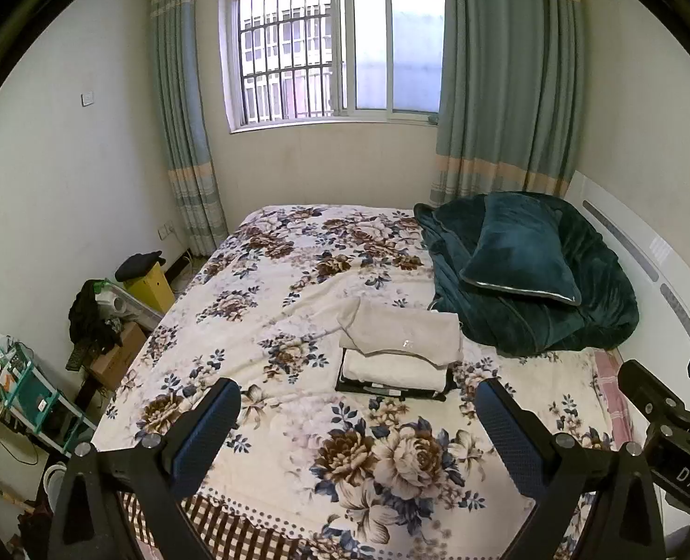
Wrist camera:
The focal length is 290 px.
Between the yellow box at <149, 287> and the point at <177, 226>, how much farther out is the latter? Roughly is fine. 49 cm
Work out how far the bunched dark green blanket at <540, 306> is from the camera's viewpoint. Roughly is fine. 68 cm
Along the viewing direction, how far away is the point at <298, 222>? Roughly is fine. 140 cm
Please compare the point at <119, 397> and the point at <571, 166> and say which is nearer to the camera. The point at <119, 397>
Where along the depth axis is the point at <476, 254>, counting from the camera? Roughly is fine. 83 cm
